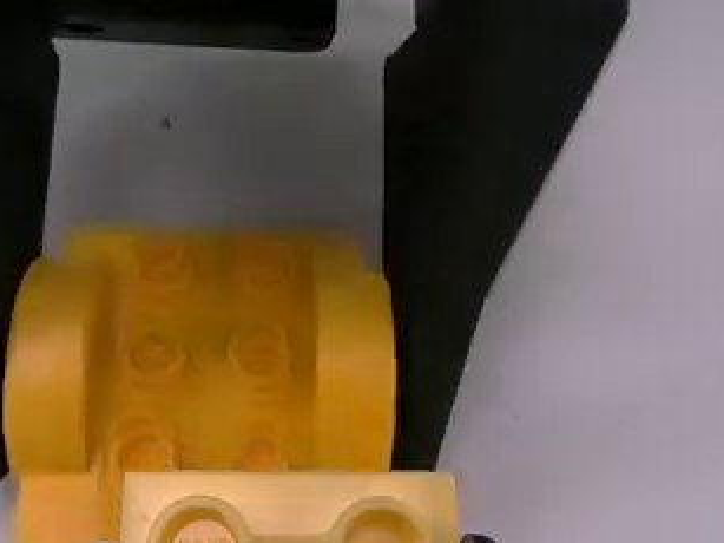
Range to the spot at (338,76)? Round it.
0.20 m.
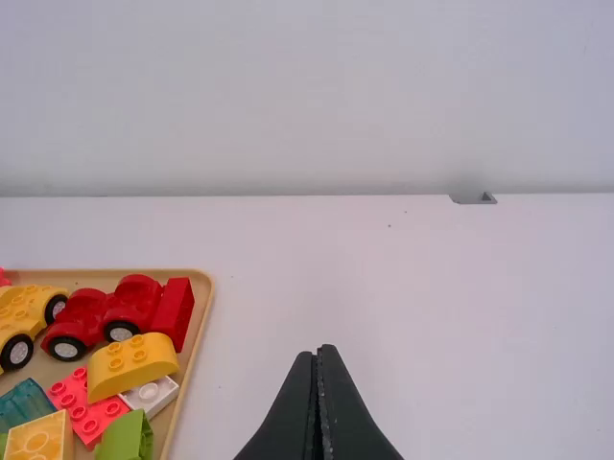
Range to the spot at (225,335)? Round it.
0.34 m.
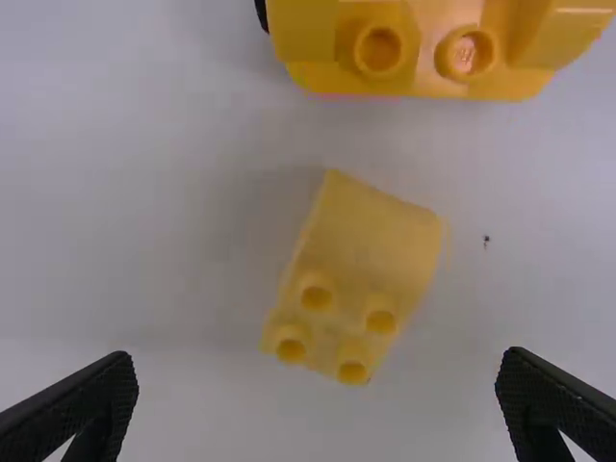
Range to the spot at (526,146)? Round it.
0.09 m.
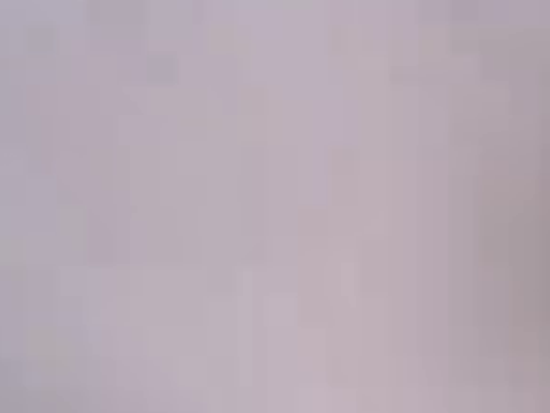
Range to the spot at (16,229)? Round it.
0.22 m.
